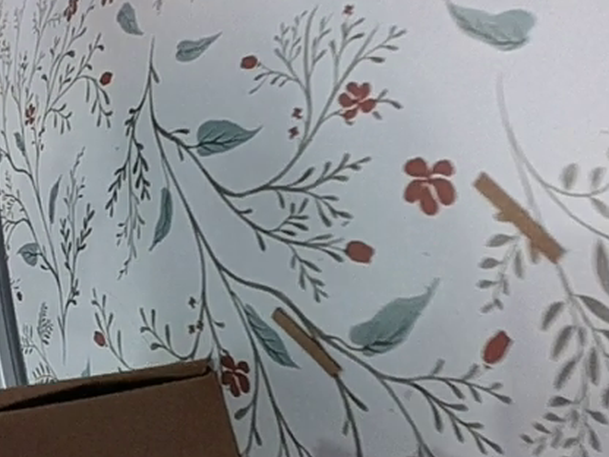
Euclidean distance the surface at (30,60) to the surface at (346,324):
0.292 metres
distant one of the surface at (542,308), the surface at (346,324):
the surface at (346,324)
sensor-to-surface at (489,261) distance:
0.126 metres
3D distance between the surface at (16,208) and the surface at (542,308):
0.310 metres
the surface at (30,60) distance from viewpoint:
0.300 metres
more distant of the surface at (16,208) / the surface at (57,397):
the surface at (16,208)
